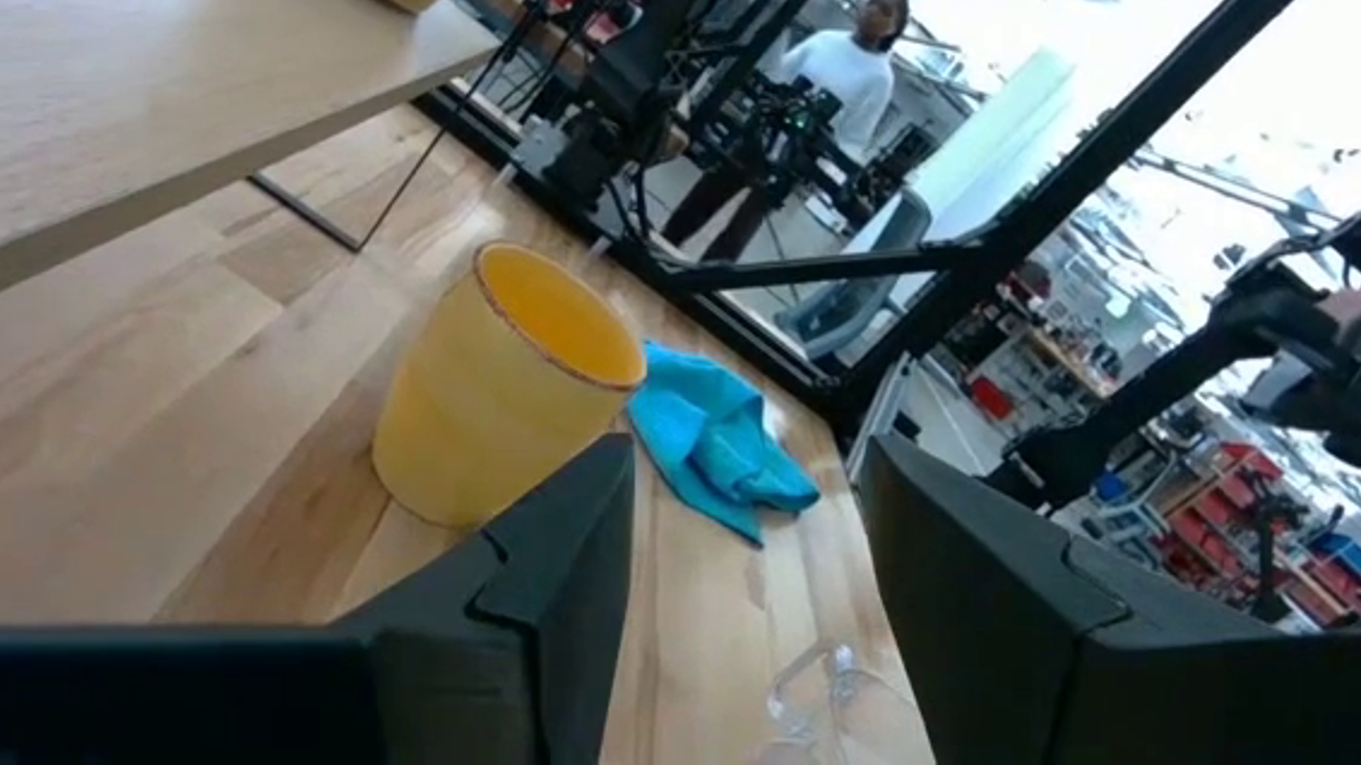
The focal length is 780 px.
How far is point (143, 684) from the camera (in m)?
0.034
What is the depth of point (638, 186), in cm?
77.0
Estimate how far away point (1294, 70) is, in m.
3.429
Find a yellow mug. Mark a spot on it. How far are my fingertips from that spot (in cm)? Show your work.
Where the fingertips would meet: at (763, 474), depth: about 11.0 cm
Yellow mug: at (522, 369), depth: about 29.5 cm
Ahead = object depth - fingertip depth = 29.5 - 11.0 = 18.5 cm
Right of the fingertips: about -7.4 cm
Down from the fingertips: about -0.7 cm
Total distance = sqrt(ahead^2 + right^2 + down^2) = sqrt(18.5^2 + (-7.4)^2 + (-0.7)^2) = 19.9 cm
